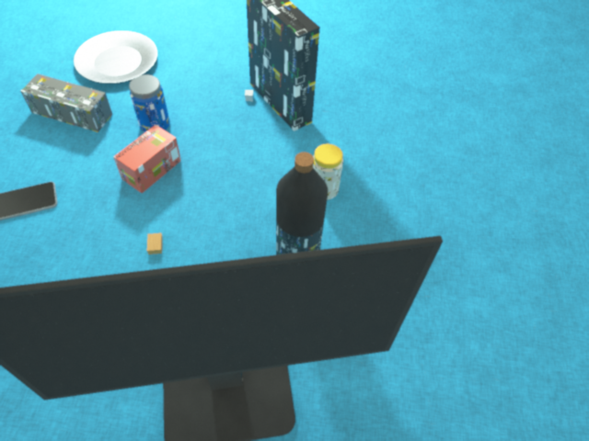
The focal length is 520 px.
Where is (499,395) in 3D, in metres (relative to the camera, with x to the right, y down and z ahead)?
(0.363, 0.311, 0.926)

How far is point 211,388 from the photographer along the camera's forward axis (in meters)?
0.896

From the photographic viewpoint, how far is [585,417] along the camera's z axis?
0.909 meters

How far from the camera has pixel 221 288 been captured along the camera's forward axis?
1.929 ft

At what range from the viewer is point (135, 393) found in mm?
908

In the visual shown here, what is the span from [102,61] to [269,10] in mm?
548

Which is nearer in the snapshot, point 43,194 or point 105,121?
point 43,194

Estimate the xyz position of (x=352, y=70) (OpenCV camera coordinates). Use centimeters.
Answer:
(15.7, -41.0, 142.2)

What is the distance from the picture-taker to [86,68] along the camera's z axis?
1.374 meters

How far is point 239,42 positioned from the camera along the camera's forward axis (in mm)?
1474

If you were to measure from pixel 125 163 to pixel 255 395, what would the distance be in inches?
21.78

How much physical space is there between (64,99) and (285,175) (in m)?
0.666

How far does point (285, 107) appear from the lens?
125.8 cm

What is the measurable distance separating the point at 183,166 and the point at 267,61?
1.040ft

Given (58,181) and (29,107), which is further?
(29,107)

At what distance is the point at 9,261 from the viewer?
105.0 cm

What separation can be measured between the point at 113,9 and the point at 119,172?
0.663m

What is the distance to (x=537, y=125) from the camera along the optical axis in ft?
4.336

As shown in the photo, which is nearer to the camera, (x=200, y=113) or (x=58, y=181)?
(x=58, y=181)

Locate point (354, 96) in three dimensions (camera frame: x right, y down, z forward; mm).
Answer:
(157, -325, 1363)

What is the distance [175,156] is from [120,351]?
59.5 cm
